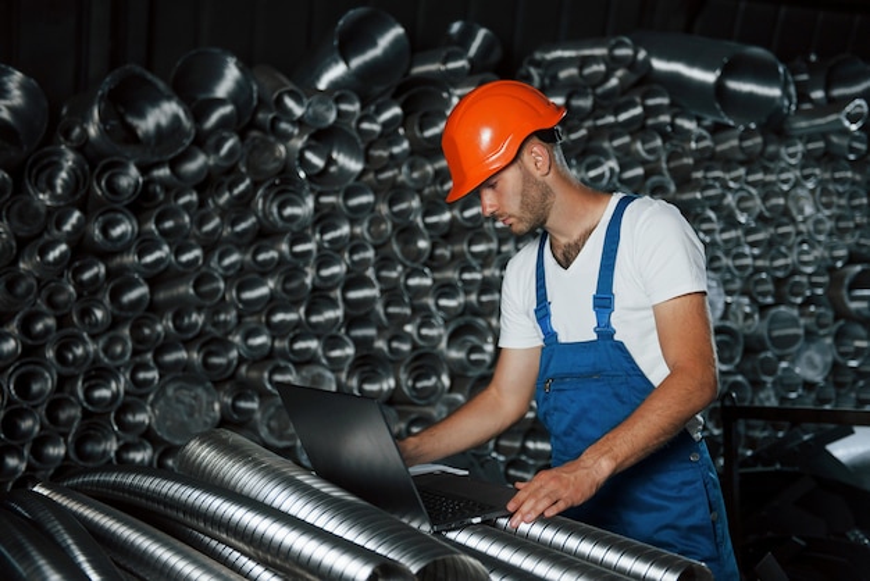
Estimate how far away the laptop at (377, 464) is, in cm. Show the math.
Edges: (274, 388), (509, 512)
Real size ≈ 43.9 cm
Size in the image = √((509 − 274)² + (512 − 388)²) = 266 px
Focal length ≈ 1020 px
Distance from the camera = focal length × real size ÷ size in the image = 1020 × 43.9 ÷ 266 = 168.3 cm
